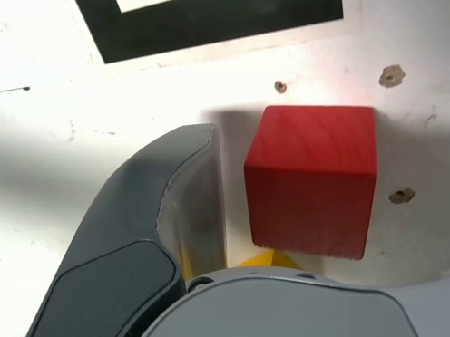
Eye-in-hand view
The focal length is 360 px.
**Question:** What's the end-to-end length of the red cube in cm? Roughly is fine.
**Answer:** about 5 centimeters

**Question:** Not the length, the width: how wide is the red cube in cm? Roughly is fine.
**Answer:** about 4 centimeters

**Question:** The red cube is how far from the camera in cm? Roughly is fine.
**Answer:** about 11 centimeters

